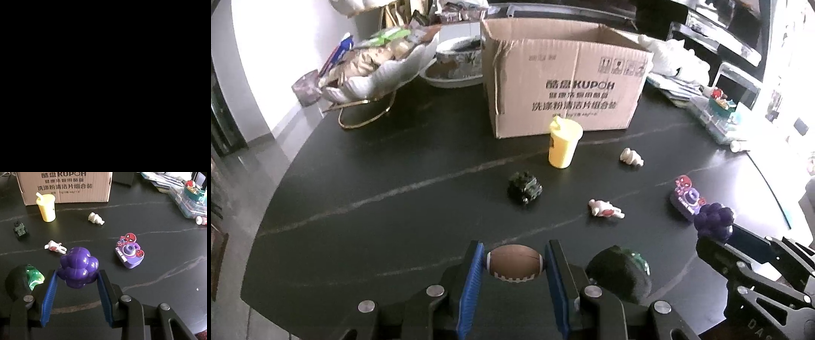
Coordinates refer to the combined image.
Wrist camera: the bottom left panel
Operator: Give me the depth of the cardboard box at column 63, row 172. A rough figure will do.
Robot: 242mm
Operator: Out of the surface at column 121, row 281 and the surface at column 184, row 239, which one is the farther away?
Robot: the surface at column 184, row 239
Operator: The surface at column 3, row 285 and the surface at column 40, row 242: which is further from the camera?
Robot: the surface at column 40, row 242
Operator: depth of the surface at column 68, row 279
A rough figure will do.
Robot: 110mm
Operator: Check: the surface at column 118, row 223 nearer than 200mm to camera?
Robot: no
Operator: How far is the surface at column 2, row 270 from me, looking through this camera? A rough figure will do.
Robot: 198mm
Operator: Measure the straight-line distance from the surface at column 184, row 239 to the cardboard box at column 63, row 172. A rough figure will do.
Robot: 340mm
